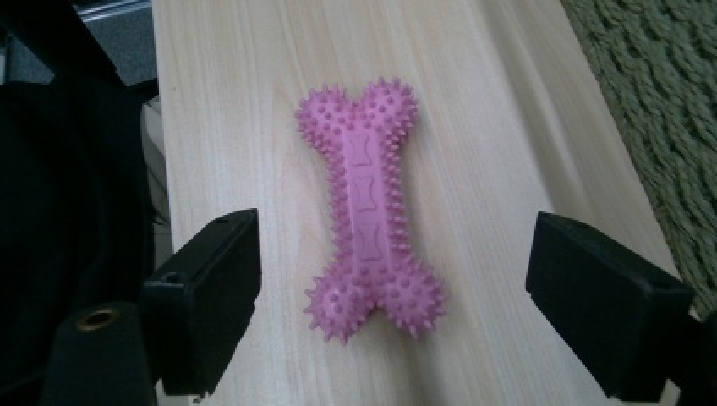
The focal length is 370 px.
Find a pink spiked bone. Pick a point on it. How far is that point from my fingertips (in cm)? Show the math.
Where the fingertips would meet: pixel (387, 224), depth ≈ 11.2 cm
Pink spiked bone: pixel (377, 276), depth ≈ 14.8 cm
Forward = object depth - fingertip depth = 14.8 - 11.2 = 3.6 cm
Right of the fingertips ≈ -0.1 cm
Down from the fingertips ≈ 2.3 cm
Distance = √(forward² + right² + down²) = √(3.6² + (-0.1)² + 2.3²) = 4.3 cm
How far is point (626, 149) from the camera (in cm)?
17.9
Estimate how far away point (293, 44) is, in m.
0.216
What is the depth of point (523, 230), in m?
0.174
